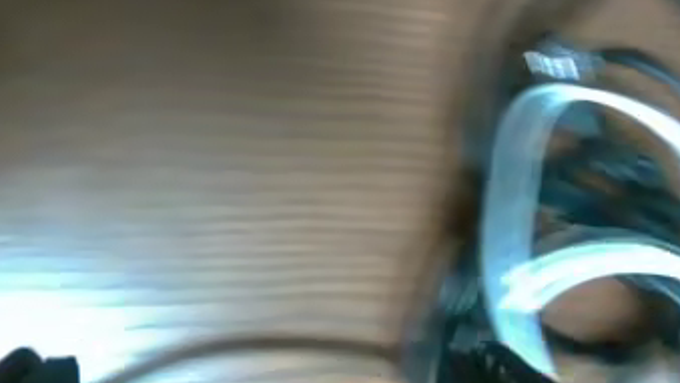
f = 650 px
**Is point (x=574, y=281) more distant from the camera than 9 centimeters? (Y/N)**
Y

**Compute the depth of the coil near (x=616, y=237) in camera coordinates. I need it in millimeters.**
223 millimeters or so.

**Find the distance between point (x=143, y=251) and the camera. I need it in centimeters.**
I'd estimate 16.2 centimeters.

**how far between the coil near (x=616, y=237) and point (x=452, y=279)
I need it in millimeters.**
Around 58 millimeters, point to point.

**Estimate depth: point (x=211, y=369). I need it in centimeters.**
That's 17.6 centimeters.

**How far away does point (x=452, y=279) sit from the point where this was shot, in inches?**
The camera is 8.2 inches from point (x=452, y=279).

